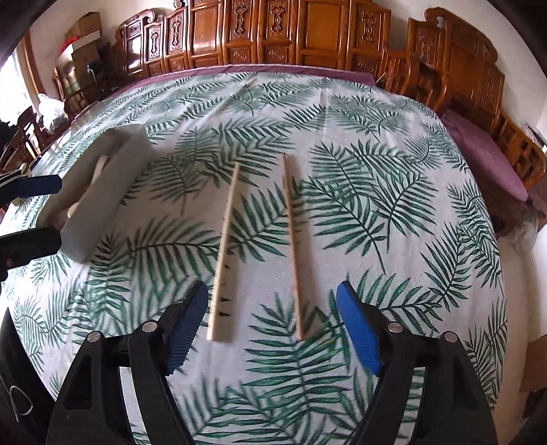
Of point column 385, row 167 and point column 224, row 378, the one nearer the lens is point column 224, row 378.
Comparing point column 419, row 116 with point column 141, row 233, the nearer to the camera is point column 141, row 233.
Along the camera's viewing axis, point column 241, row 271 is 174 mm out.
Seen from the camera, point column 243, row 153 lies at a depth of 256 mm.
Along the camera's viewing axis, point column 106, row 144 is 257 mm out.
